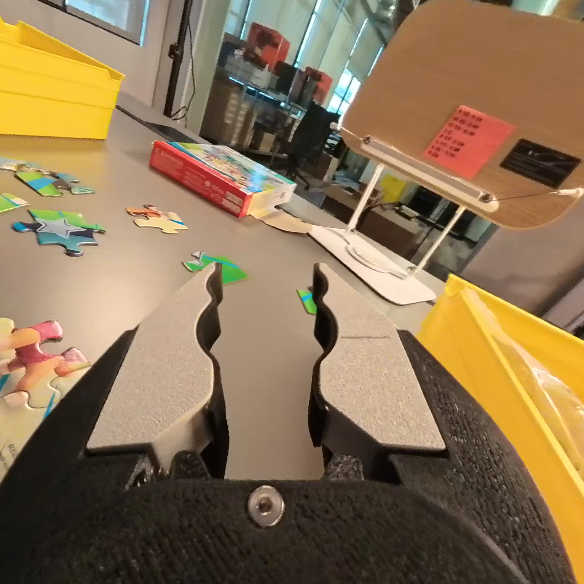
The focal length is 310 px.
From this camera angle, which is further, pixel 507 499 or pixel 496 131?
pixel 496 131

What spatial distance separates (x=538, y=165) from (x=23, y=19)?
338.3cm

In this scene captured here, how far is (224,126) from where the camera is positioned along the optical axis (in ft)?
11.945

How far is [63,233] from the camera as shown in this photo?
0.831ft

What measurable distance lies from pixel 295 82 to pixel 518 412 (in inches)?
201.02

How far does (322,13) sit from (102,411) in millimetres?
6526

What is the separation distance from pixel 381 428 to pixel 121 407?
58 millimetres

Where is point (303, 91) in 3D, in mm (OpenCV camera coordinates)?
(122, -2939, 4525)

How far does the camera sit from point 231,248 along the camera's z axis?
373 mm

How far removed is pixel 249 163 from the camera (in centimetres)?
60.9

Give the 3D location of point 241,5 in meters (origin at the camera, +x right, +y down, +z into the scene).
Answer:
(-0.623, -3.383, 3.598)

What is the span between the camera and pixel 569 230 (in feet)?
11.005

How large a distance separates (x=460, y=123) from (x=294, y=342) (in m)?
0.402

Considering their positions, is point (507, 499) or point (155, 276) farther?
point (155, 276)

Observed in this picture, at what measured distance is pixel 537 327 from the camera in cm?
27.7

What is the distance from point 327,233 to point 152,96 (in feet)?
12.217

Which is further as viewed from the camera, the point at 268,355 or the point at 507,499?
the point at 268,355

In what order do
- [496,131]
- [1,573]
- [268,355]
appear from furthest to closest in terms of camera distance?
[496,131] > [268,355] > [1,573]

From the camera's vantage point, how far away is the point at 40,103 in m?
0.368

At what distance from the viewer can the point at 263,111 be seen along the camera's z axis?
158.48 inches

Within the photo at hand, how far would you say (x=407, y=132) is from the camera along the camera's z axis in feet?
1.572

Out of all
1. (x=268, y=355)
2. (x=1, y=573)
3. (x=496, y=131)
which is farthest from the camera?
(x=496, y=131)

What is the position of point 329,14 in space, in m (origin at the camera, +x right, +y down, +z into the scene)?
(0.551, -4.487, 5.035)
